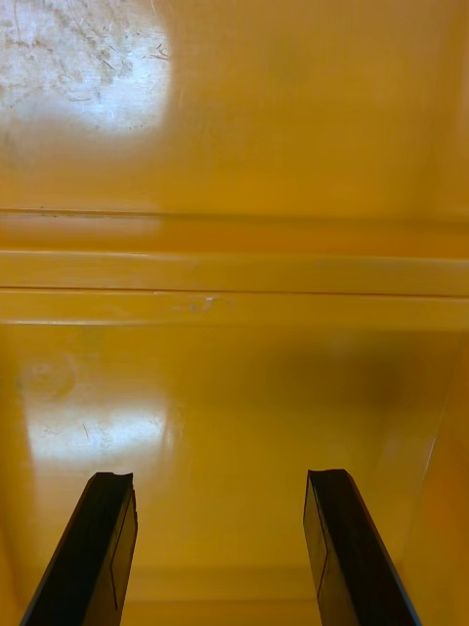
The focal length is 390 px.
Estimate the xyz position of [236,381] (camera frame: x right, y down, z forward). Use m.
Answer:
(0.007, 0.048, 0.236)

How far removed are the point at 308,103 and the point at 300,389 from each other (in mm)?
160

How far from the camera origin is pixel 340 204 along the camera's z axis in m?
0.200

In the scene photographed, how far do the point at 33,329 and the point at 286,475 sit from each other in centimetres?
18.9

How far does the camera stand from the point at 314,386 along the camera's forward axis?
0.239m

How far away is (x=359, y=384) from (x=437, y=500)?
0.108 m

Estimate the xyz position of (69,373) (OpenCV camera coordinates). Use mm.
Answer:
(-93, 42, 230)

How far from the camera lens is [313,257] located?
145mm

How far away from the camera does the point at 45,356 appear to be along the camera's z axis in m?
0.226

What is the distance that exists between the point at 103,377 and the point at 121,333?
32 mm

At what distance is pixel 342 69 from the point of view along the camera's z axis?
7.04 inches

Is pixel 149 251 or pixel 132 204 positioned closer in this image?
pixel 149 251

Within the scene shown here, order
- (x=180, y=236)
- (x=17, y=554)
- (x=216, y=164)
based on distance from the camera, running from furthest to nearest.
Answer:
(x=17, y=554) → (x=216, y=164) → (x=180, y=236)

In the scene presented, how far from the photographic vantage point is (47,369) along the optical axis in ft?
0.750

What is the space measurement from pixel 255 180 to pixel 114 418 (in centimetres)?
16.6

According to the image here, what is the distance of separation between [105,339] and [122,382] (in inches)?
1.18

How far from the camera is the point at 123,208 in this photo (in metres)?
0.198

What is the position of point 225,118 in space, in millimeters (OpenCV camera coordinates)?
(0, -89, 185)

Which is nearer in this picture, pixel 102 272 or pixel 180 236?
pixel 102 272

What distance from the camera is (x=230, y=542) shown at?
0.929 feet

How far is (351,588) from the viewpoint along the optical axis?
6.7 cm

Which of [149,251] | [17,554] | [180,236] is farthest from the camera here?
[17,554]

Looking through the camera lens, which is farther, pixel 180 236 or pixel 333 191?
pixel 333 191
